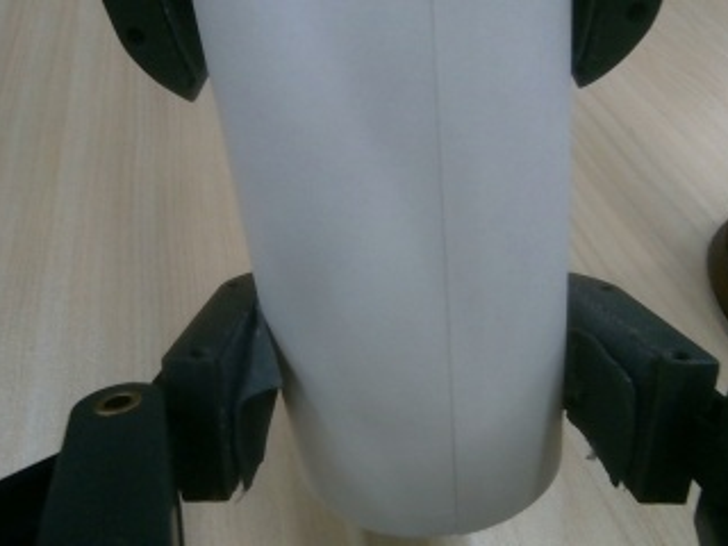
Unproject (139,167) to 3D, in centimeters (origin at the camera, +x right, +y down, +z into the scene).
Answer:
(-9.0, -4.3, 19.9)

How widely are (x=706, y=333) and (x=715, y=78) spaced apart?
0.619ft

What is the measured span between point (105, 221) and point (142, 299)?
1.54 inches

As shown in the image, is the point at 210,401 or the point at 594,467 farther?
the point at 594,467

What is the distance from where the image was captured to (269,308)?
7.2cm

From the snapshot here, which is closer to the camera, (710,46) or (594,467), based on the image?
(594,467)

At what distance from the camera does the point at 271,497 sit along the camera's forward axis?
0.13 m

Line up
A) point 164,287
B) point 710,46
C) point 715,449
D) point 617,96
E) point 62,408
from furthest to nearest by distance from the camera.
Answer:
point 710,46, point 617,96, point 164,287, point 62,408, point 715,449

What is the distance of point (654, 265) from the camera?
7.52 inches

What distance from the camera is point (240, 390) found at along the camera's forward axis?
66 millimetres

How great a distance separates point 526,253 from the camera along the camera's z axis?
0.216 ft

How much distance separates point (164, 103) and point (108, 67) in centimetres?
4.1

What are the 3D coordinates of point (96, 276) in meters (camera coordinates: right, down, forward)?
(-0.090, 0.001, 0.167)

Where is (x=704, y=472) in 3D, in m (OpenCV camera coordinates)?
(0.041, 0.024, 0.059)

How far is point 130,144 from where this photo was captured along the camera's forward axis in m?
0.21

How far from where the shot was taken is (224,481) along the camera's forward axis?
61 millimetres

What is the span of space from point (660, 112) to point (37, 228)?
0.952ft

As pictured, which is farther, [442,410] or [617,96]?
[617,96]

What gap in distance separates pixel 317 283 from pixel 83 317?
0.12 meters

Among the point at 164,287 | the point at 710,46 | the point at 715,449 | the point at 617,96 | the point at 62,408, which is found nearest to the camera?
the point at 715,449

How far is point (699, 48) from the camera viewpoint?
0.982ft

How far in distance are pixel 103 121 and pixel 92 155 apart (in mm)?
22

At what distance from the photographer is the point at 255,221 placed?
0.228 ft

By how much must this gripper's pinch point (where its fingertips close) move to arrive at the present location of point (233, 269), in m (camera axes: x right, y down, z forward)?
(-0.055, -0.008, 0.061)

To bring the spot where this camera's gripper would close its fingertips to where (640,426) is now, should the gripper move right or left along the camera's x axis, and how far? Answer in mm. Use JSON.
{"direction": "right", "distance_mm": 26}

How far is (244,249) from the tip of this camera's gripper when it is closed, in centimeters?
8.6

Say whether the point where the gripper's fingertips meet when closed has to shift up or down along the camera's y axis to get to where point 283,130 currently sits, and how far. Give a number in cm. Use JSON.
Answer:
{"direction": "up", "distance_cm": 2.4}
